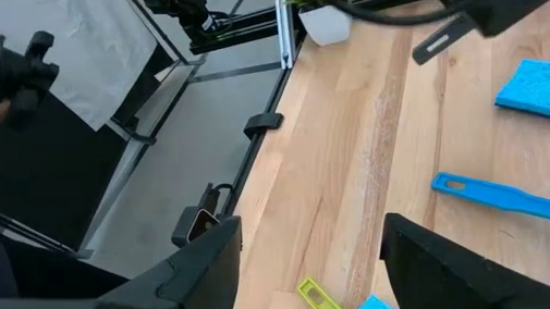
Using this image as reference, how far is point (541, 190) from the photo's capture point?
0.965ft

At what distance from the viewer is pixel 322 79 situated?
0.522 m

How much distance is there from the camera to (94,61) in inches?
85.72

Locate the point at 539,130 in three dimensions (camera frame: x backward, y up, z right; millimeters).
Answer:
(-329, 23, 249)

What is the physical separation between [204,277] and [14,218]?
205.7 cm

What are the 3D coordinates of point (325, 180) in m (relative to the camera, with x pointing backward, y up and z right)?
(-0.404, -0.030, 0.058)

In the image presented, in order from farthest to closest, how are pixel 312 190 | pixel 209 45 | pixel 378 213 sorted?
pixel 209 45, pixel 312 190, pixel 378 213

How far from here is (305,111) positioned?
494 mm

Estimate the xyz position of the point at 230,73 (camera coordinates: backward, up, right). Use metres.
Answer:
(-2.397, 0.545, -0.301)

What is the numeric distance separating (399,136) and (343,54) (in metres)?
0.196

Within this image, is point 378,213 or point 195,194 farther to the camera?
point 195,194

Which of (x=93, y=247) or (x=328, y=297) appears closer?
(x=328, y=297)

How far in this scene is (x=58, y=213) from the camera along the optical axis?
1.867 metres

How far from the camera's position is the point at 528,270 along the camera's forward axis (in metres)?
0.263

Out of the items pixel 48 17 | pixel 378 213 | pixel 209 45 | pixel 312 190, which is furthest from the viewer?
pixel 48 17

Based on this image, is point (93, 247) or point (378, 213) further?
point (93, 247)

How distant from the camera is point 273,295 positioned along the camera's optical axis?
34.2 centimetres

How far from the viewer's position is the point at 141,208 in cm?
190.3

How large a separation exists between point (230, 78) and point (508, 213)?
2.188 metres

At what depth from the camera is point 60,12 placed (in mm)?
2020

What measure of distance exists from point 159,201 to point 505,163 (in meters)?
1.766

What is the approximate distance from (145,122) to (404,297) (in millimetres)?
2590

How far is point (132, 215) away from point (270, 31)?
155.3cm
